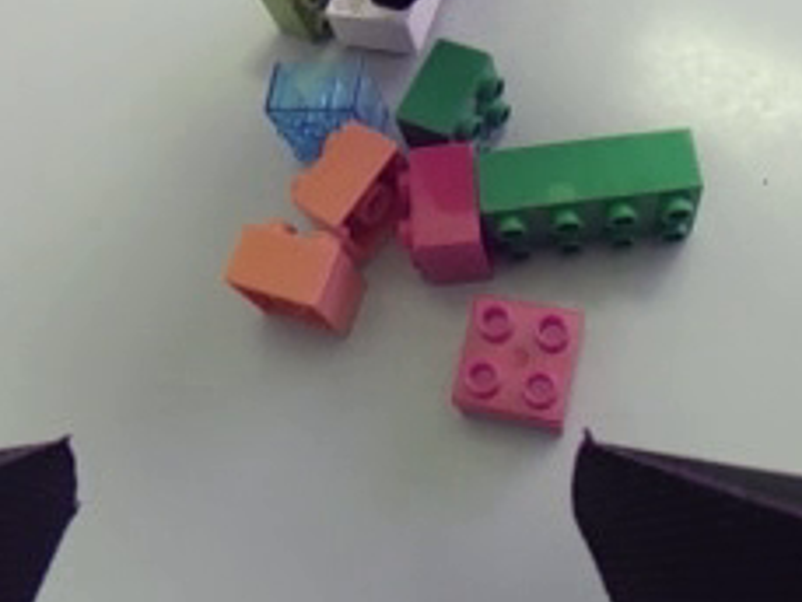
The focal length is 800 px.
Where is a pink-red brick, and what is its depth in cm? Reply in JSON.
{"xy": [520, 362], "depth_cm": 20.9}
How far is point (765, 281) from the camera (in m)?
0.211
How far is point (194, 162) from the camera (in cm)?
29.4
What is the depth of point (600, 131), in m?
0.246
